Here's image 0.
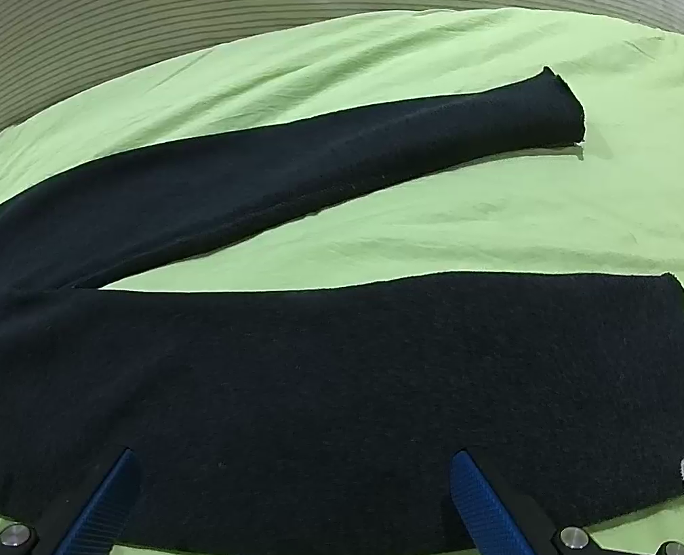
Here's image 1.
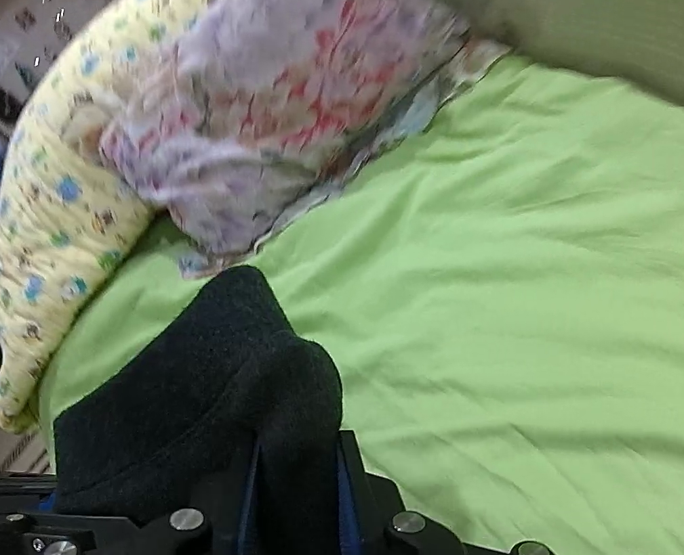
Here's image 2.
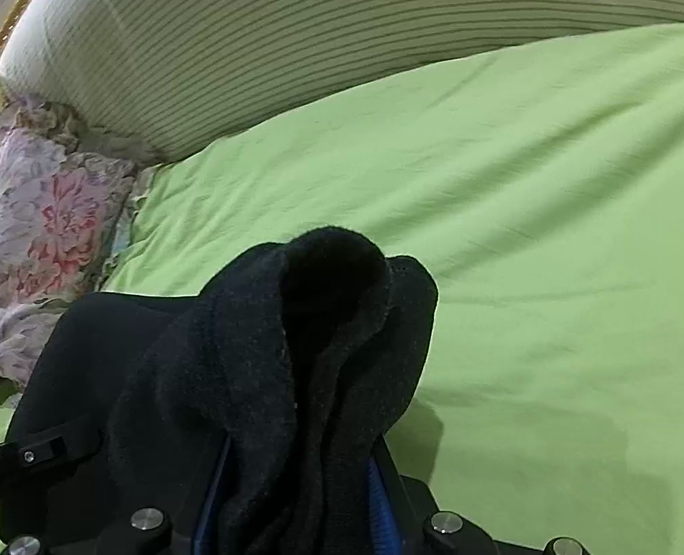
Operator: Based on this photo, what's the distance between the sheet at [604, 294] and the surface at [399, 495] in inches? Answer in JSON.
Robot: {"result_in": 7.4}
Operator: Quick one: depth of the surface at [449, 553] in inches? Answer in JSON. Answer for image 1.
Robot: {"result_in": 2.5}
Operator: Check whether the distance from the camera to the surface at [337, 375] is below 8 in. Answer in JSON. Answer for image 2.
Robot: {"result": true}
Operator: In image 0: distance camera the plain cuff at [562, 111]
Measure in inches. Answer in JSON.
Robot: {"result_in": 9.1}
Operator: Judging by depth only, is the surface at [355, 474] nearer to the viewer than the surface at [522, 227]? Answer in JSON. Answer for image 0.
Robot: {"result": true}
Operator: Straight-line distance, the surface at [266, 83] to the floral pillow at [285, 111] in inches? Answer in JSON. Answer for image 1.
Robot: {"result_in": 1.3}
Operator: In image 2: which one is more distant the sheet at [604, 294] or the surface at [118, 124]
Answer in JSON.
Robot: {"result": "surface at [118, 124]"}
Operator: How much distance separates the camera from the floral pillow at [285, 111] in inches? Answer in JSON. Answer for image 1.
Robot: {"result_in": 14.3}
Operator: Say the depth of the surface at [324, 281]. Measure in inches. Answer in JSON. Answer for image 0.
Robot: {"result_in": 8.0}
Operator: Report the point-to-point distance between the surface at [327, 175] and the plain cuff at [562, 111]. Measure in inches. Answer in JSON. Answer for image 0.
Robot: {"result_in": 6.4}
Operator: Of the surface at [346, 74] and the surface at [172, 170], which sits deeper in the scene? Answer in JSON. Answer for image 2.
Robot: {"result": "surface at [172, 170]"}
